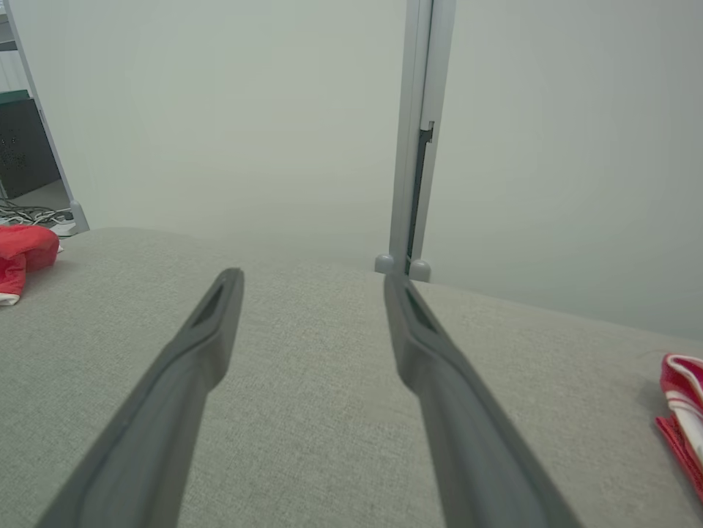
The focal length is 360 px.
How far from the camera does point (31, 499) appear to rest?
0.648 feet

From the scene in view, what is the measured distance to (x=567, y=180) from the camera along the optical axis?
1.830 ft

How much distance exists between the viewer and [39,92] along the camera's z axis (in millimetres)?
840

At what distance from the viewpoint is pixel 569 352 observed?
0.33 meters

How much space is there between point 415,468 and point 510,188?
488 millimetres

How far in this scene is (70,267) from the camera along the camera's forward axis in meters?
0.44

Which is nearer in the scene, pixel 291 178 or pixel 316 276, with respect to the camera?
pixel 316 276

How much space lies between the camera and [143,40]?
0.68 metres

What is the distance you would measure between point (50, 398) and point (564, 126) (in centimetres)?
67.1

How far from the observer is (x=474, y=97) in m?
0.55

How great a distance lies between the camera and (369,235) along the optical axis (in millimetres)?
718

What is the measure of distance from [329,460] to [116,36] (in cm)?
90.4

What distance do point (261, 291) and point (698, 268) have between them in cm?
62.4

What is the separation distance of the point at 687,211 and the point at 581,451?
464mm

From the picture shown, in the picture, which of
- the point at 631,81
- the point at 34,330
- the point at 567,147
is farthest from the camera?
the point at 567,147

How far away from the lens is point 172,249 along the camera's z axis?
19.39 inches

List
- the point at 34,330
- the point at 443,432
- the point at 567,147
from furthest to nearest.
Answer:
1. the point at 567,147
2. the point at 34,330
3. the point at 443,432

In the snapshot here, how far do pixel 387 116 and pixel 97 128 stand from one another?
0.75 m

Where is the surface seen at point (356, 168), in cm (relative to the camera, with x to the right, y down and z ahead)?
(0.7, -17.6, 65.9)

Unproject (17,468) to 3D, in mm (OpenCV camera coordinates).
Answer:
(-224, 138, 212)

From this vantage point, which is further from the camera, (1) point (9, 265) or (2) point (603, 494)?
(1) point (9, 265)

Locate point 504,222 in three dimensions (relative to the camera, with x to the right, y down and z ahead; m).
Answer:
(0.253, -0.069, 0.620)

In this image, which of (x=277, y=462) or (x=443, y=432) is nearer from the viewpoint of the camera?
(x=443, y=432)
